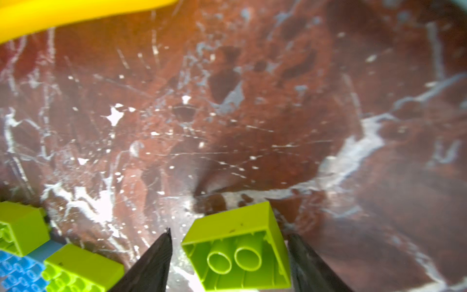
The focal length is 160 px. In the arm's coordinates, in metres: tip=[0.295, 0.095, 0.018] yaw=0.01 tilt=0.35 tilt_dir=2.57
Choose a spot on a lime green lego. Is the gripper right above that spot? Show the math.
Lime green lego: at (232, 243)
Spot straight below the gripper: (225, 241)
Offset right in the picture ≈ 0.006 m
Offset up in the picture ≈ 0.006 m
Picture right, in the arm's axes = (cos(yaw), sin(yaw)) = (cos(0.01), sin(0.01)) = (1.000, 0.010)
Picture up, in the arm's axes = (-sin(yaw), cos(yaw)) = (-0.010, 1.000)
Move = offset right × picture right + offset up × picture up = 0.006 × (1.000, 0.010) + 0.006 × (-0.010, 1.000) = (0.006, 0.006) m
New position = tip + move = (0.295, 0.095) + (0.006, 0.006) = (0.301, 0.101) m
Length of the move = √(0.006² + 0.006²) = 0.008 m
Lined up (within 0.02 m)? 0.008 < 0.02, so yes
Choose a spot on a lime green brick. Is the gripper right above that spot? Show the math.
Lime green brick: at (76, 271)
Spot straight below the gripper: (225, 241)
Offset right in the picture ≈ -0.128 m
Offset up in the picture ≈ -0.057 m
Picture right, in the arm's axes = (cos(yaw), sin(yaw)) = (cos(0.01), sin(0.01)) = (1.000, 0.010)
Picture up, in the arm's axes = (-sin(yaw), cos(yaw)) = (-0.010, 1.000)
Move = offset right × picture right + offset up × picture up = -0.128 × (1.000, 0.010) + (-0.057) × (-0.010, 1.000) = (-0.127, -0.058) m
New position = tip + move = (0.295, 0.095) + (-0.127, -0.058) = (0.168, 0.037) m
Length of the move = √((-0.127)² + (-0.058)²) = 0.140 m
Lined up (within 0.02 m)? 0.140 ≥ 0.02, so no
